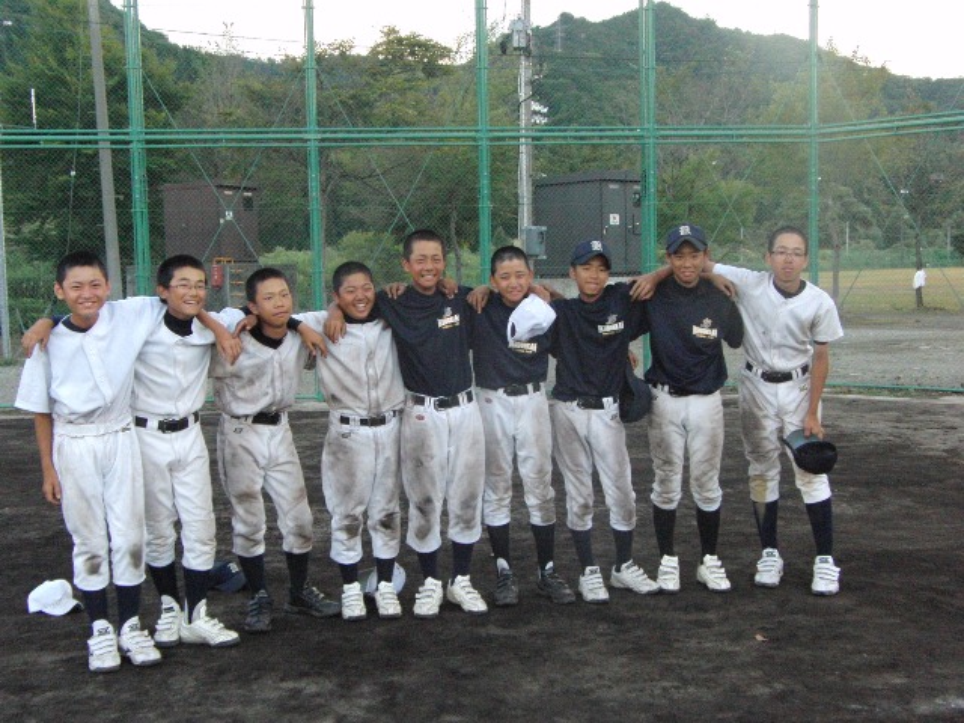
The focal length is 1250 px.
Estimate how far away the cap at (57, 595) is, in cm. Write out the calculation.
Edge pixels: (26, 603), (80, 603)
True size ~ 23.8 cm
Apparent size = 80 - 26 = 54 px
Depth = focal length * true size / apparent size = 1250 * 23.8 / 54 = 550.9 cm
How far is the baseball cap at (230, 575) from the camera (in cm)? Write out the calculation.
Edge pixels: (210, 580), (245, 580)
True size ~ 16.6 cm
Apparent size = 245 - 210 = 35 px
Depth = focal length * true size / apparent size = 1250 * 16.6 / 35 = 592.9 cm
